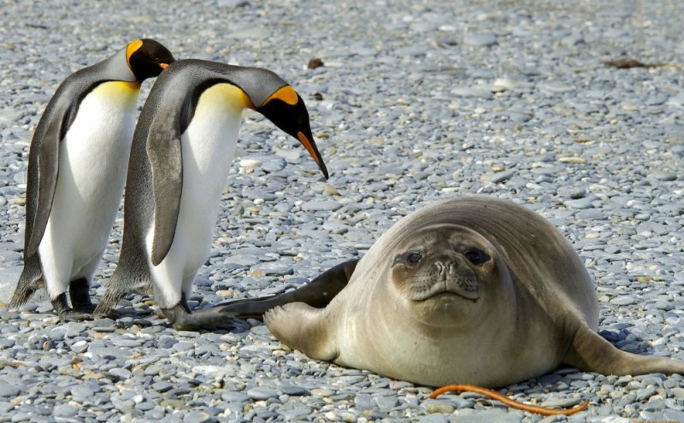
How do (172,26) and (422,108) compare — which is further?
(172,26)

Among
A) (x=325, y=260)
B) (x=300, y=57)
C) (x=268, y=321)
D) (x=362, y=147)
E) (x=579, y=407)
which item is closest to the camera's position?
(x=579, y=407)

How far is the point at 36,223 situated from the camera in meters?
9.60

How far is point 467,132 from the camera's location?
17.9 m

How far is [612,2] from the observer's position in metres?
29.3

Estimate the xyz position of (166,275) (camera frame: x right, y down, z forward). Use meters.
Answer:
(-0.72, 0.26, 9.49)

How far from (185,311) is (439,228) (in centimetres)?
172

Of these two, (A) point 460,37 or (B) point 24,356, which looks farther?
(A) point 460,37

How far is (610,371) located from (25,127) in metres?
9.27

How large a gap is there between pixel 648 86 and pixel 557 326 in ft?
41.9

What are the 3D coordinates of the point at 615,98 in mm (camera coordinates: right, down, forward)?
(2361, -975, 20016)

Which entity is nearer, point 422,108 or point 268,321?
point 268,321

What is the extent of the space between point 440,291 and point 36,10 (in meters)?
18.2

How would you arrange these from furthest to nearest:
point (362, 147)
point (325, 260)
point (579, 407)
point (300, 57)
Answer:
1. point (300, 57)
2. point (362, 147)
3. point (325, 260)
4. point (579, 407)

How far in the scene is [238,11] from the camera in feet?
84.0

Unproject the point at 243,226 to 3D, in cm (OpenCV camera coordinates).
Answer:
(-57, 9, 1343)

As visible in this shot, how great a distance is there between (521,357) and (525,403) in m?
0.31

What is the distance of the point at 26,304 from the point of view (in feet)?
33.9

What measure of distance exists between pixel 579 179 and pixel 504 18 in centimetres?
1026

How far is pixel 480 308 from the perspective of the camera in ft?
25.1

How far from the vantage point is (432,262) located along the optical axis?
7.55 meters

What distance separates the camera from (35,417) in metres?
7.41

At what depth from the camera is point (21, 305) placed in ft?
33.4
